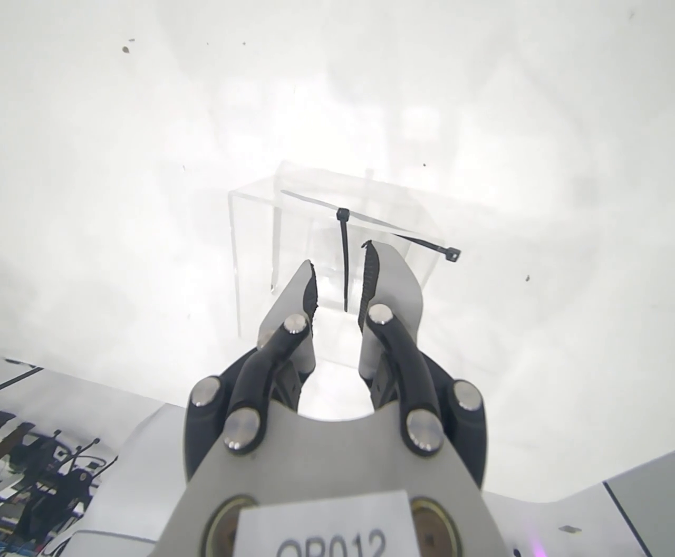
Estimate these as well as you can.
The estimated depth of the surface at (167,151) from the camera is 13 centimeters.
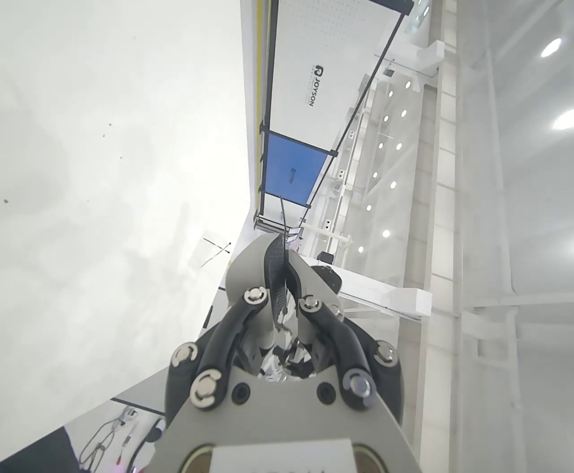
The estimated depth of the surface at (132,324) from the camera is 32 centimeters.
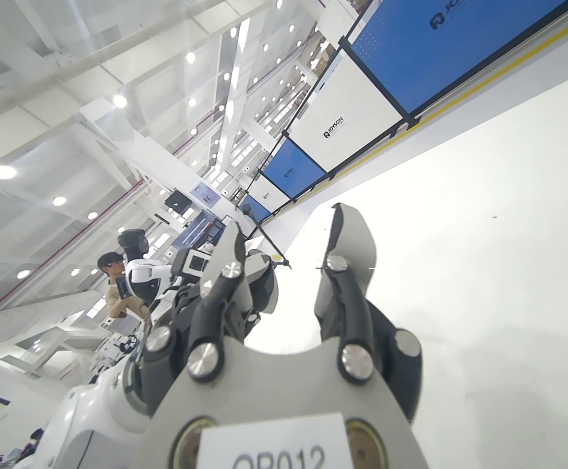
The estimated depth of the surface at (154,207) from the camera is 512 centimeters.
